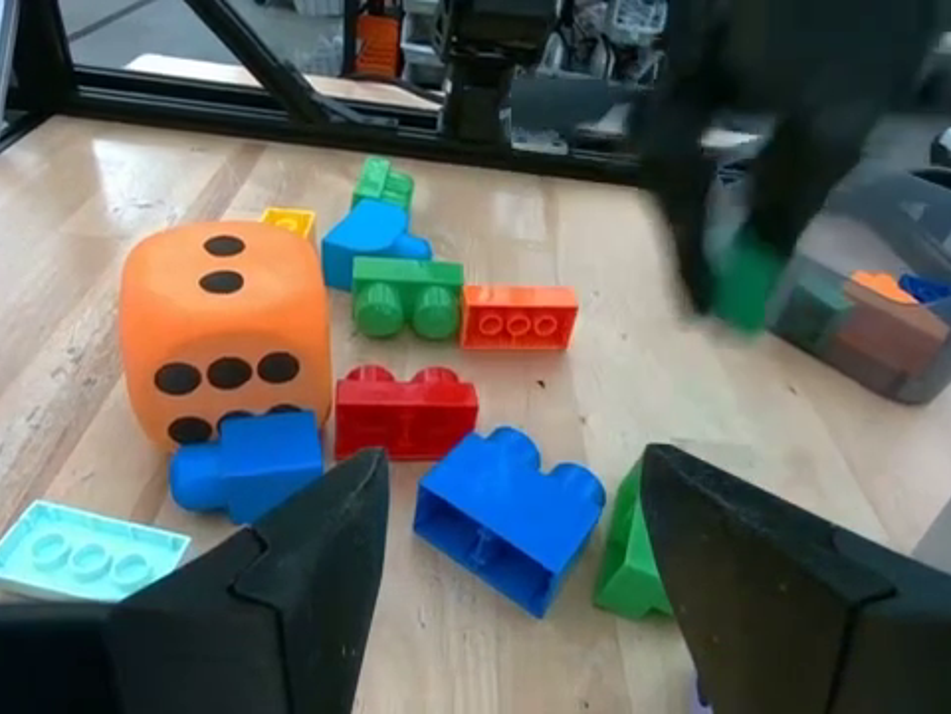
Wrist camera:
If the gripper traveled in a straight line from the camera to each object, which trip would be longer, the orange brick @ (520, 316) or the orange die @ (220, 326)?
the orange brick
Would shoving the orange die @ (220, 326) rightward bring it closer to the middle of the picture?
yes
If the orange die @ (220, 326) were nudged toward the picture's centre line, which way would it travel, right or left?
right
